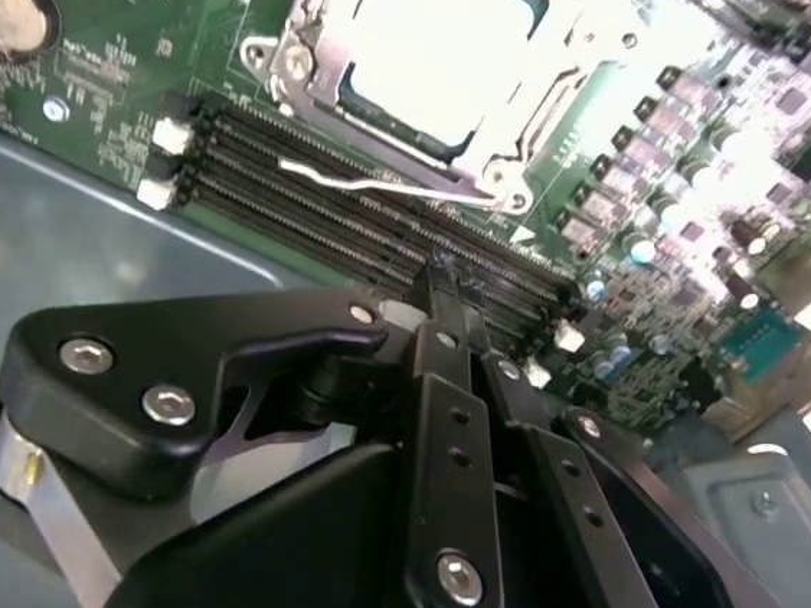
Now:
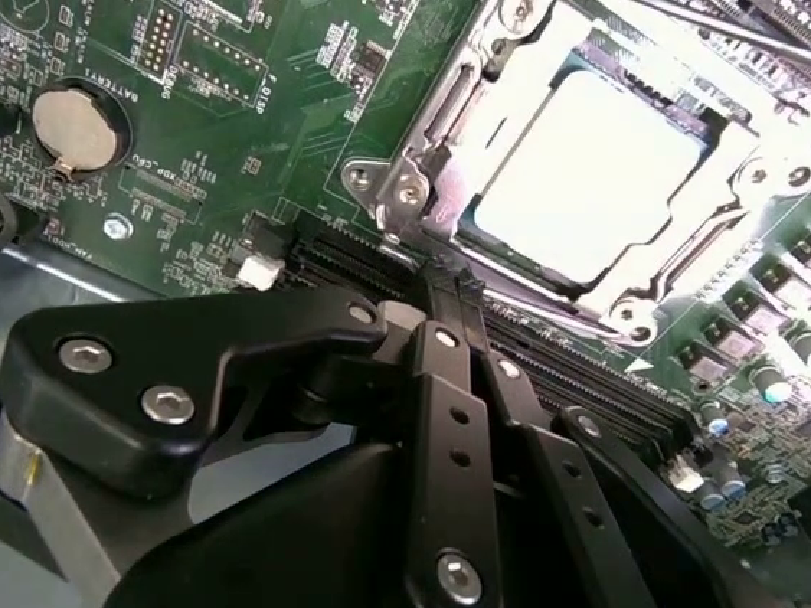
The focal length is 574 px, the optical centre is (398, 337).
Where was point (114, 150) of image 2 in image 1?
[44, 32]
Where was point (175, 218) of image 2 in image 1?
[104, 100]
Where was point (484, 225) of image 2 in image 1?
[361, 91]
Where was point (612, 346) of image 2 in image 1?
[495, 215]
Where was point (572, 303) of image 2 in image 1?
[448, 167]
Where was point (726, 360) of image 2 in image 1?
[593, 223]
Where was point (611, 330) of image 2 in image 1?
[488, 195]
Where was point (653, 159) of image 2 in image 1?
[494, 22]
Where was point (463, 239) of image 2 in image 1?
[348, 110]
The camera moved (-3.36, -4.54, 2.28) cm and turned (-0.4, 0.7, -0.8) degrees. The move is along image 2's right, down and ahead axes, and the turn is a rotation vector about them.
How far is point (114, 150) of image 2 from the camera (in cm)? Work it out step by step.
Match in image 1: (44, 32)
Lens distortion: small
With the camera's turn undone = (44, 32) rotated by (0.4, -0.7, 0.8) degrees = (37, 19)
Parallax in y = 19 - 150 = -131 px
Pixels from centre = 19 - 337 = -318 px
Depth = (focal length * move down - pixels from centre * move ahead) / parallax = (574 * (-4.54) - (-318) * 2.28) / (-131) = (-2605.96 - (-725.04)) / (-131) = -1880.92 / (-131) = 14.4 cm
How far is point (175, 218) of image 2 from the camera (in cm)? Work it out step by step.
Match in image 1: (104, 100)
Lens distortion: small
With the camera's turn undone = (104, 100) rotated by (0.4, -0.7, 0.8) degrees = (98, 90)
Parallax in y = 90 - 218 = -128 px
Pixels from centre = 90 - 337 = -247 px
Depth = (focal length * move down - pixels from centre * move ahead) / parallax = (574 * (-4.54) - (-247) * 2.28) / (-128) = (-2605.96 - (-563.16)) / (-128) = -2042.8 / (-128) = 16.0 cm
